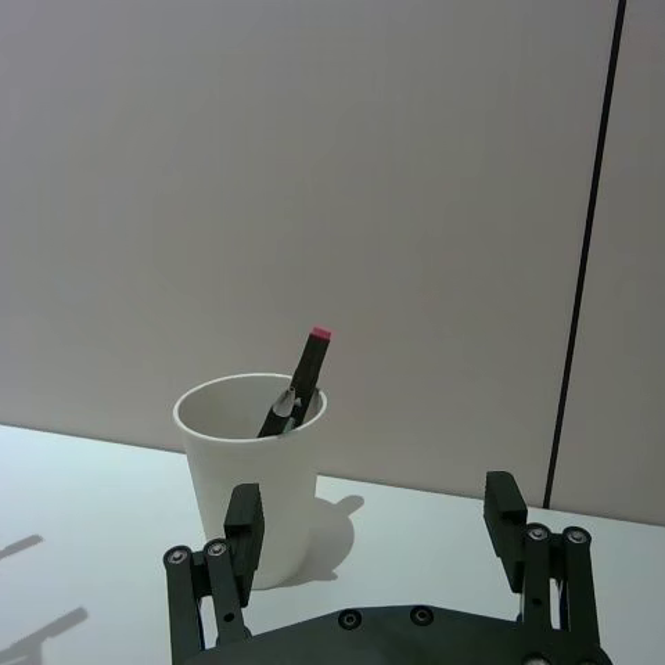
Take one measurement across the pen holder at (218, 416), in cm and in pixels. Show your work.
Physical size ≈ 6.9 cm
Edges: (190, 471), (313, 487)
Size in the image = √((313 − 190)² + (487 − 471)²) = 124 px
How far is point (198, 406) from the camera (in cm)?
33.9
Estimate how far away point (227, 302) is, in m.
0.417
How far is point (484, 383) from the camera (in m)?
0.388
